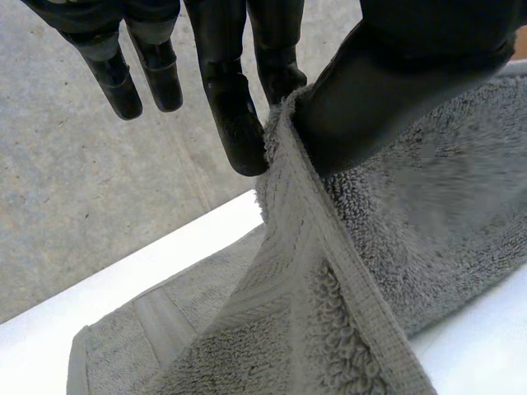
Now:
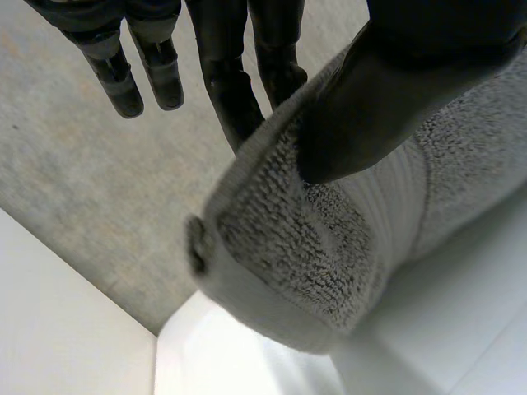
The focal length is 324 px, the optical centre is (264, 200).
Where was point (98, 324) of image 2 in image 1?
out of view
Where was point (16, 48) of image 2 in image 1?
out of view
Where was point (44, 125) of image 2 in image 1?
out of view
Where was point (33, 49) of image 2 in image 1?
out of view
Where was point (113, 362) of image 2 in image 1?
out of view
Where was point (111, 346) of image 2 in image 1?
out of view
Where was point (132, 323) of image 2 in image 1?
out of view
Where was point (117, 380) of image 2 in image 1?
out of view
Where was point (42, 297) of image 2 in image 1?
out of view
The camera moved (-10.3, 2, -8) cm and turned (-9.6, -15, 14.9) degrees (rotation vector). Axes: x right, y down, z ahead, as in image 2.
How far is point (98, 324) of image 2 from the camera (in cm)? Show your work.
In image 1: out of view, so can't triangulate
Depth by eye ≈ 54.8 cm
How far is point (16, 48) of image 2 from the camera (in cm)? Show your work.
In image 1: out of view, so can't triangulate
Depth by eye ≈ 57.6 cm
